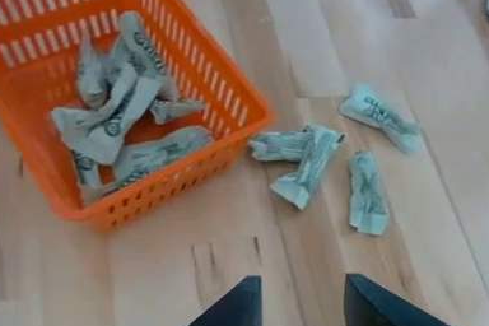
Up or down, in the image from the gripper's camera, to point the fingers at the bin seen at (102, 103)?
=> up
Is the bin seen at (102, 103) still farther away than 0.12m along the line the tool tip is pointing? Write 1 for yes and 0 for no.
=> 1
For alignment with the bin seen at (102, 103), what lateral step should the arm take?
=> 0.113m to the left
